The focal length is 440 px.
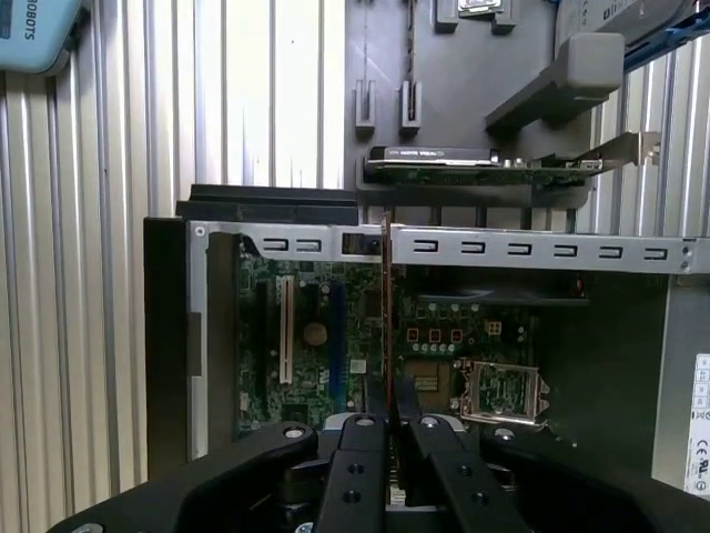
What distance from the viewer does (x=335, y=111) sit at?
0.360 meters

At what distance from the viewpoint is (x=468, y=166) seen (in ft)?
0.951

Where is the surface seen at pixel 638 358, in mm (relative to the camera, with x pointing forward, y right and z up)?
(246, 160, -49)

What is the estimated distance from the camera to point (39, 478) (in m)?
0.388

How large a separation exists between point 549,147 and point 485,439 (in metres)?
0.319

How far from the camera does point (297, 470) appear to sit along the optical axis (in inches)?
4.08

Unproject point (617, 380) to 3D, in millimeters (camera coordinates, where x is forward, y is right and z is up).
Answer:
(265, 160, -66)

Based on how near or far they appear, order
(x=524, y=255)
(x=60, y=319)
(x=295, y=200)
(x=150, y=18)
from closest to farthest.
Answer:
(x=524, y=255) < (x=295, y=200) < (x=150, y=18) < (x=60, y=319)

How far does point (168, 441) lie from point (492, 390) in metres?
0.266

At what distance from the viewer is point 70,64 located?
0.350 m

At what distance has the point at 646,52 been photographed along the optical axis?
0.262 metres

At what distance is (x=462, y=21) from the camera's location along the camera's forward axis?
1.149ft

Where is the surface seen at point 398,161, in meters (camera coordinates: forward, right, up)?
(0.290, 0.028, 0.073)

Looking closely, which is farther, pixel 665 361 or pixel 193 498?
pixel 665 361

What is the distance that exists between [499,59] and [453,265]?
8.88 inches

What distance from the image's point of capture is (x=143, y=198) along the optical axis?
362 millimetres

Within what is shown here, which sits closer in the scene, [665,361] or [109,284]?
[665,361]

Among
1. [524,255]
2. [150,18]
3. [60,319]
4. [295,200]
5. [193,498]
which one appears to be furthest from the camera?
[60,319]

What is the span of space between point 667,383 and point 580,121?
0.228 m

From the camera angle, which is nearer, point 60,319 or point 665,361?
point 665,361

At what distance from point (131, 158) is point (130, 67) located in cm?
7.3

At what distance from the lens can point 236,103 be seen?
1.171 feet

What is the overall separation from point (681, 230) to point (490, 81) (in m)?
0.213
